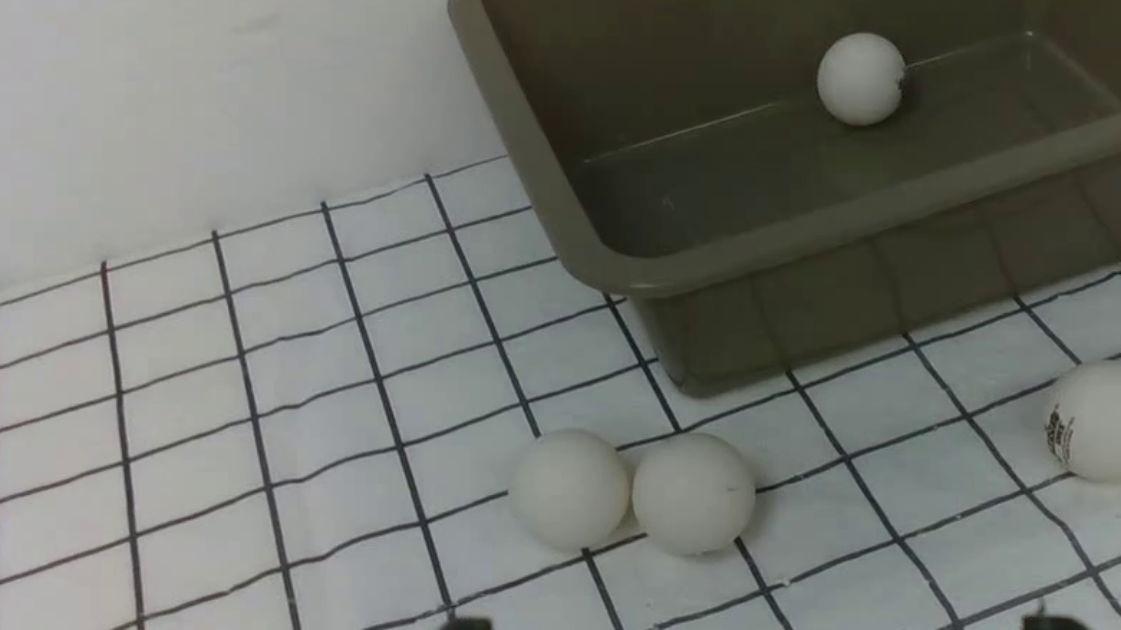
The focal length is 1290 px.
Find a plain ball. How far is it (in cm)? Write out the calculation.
Position in the image: (1107, 414)
Edge pixels: (1107, 362), (1107, 481)
Apparent size = 481 - 362 = 119 px
Physical size: about 3.9 cm
Depth = focal length * physical size / apparent size = 1290 * 3.9 / 119 = 42.3 cm
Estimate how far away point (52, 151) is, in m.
0.533
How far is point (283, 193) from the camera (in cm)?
58.4
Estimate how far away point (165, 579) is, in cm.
44.7
